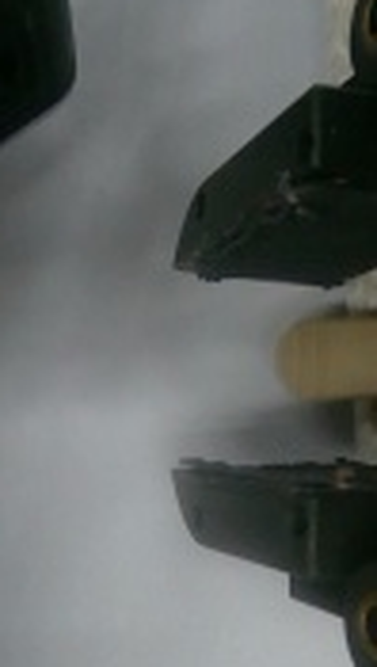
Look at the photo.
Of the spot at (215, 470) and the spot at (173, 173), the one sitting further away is the spot at (173, 173).
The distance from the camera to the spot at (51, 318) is 5.1 inches.
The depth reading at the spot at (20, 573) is 5.0 inches.
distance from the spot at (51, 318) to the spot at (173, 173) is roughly 1.1 inches
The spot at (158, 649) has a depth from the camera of 4.6 inches.
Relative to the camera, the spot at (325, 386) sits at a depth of 4.1 inches.
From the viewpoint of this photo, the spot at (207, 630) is 4.6 inches away.
